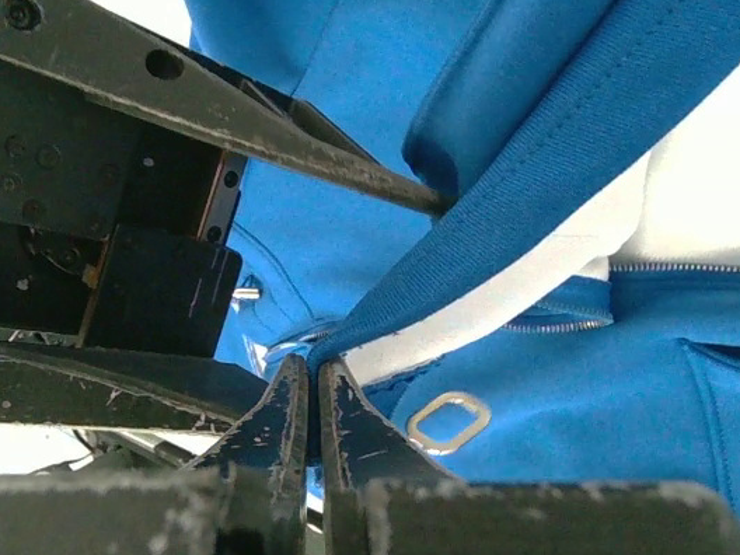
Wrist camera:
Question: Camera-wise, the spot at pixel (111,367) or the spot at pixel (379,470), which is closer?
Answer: the spot at pixel (379,470)

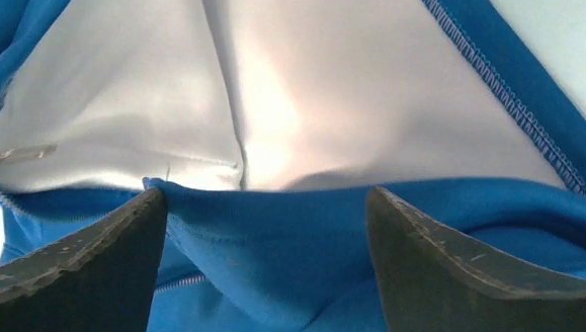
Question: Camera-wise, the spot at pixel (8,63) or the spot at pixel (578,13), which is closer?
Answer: the spot at pixel (8,63)

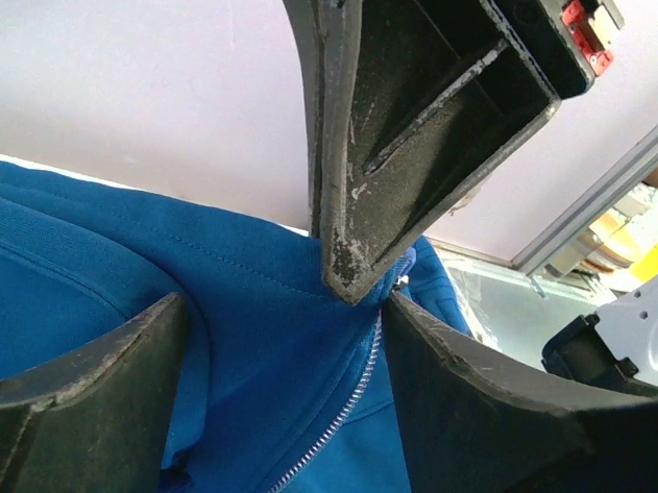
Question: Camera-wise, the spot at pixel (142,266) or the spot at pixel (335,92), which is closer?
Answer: the spot at pixel (335,92)

